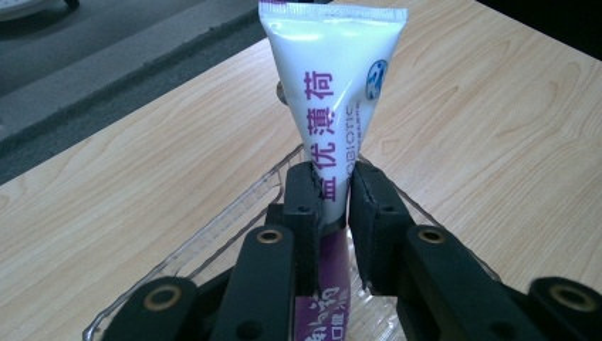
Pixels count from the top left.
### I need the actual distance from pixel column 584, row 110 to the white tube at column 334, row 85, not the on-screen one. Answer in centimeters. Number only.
31.8

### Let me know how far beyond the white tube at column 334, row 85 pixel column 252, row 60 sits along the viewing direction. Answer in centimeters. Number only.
23.8

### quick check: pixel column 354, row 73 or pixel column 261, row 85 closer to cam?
pixel column 354, row 73

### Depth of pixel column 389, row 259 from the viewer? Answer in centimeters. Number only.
8.0

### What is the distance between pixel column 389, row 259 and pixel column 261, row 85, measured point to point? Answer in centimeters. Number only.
25.0

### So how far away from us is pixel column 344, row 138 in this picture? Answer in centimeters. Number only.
8.6

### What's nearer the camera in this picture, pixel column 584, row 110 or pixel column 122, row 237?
pixel column 122, row 237

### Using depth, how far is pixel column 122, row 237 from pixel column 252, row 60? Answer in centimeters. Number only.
20.3

